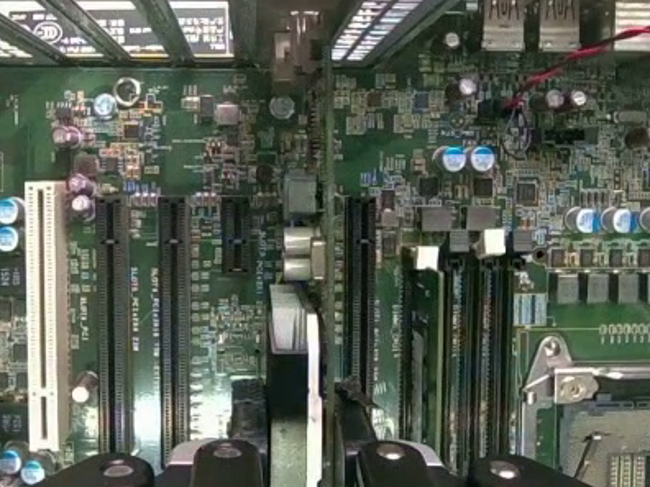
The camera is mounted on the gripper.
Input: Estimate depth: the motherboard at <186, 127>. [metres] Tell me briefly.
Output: Its depth is about 0.210m.
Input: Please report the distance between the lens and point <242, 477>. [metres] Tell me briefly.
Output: 0.100m or so.
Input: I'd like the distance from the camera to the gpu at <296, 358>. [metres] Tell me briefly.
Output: Maybe 0.142m.
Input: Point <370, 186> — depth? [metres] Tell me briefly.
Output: That's 0.219m.
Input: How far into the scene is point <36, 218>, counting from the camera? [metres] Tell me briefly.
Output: I'd say 0.197m.
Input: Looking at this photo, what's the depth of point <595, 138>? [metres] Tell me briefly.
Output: Roughly 0.226m from the viewpoint.
